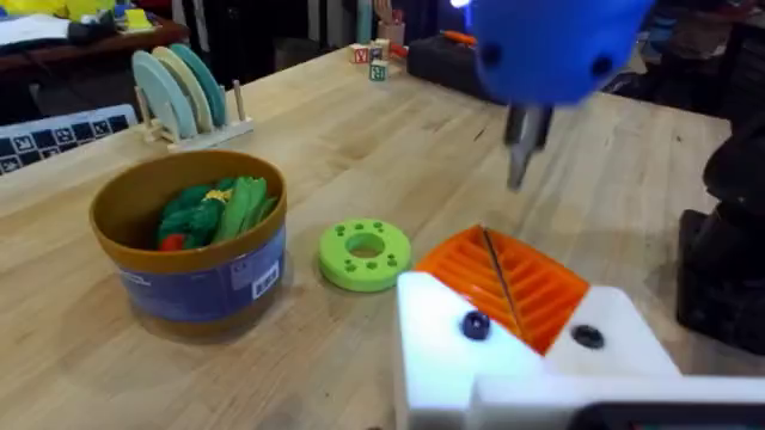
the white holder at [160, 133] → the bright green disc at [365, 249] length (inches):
14.1
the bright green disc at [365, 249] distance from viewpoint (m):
0.429
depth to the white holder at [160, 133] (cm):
59.3
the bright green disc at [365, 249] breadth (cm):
8.4
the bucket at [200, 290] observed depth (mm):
297
